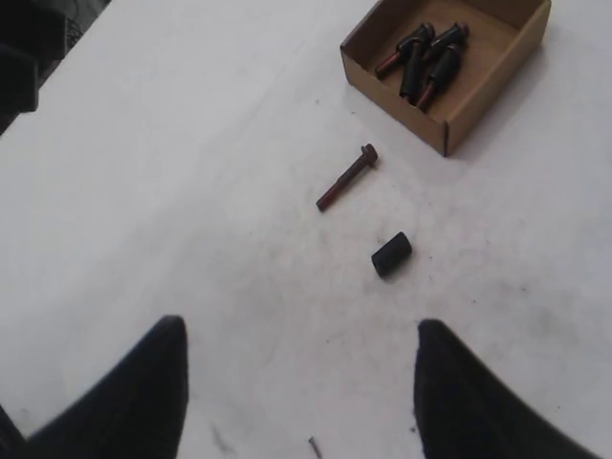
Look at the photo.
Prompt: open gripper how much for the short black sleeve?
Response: roughly 1.9 centimetres

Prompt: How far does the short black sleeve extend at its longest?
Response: roughly 3.4 centimetres

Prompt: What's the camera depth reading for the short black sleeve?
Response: roughly 37.5 centimetres

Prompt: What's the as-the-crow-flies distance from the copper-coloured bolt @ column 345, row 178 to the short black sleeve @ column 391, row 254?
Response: roughly 8.6 centimetres

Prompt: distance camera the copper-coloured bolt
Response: roughly 42.6 centimetres

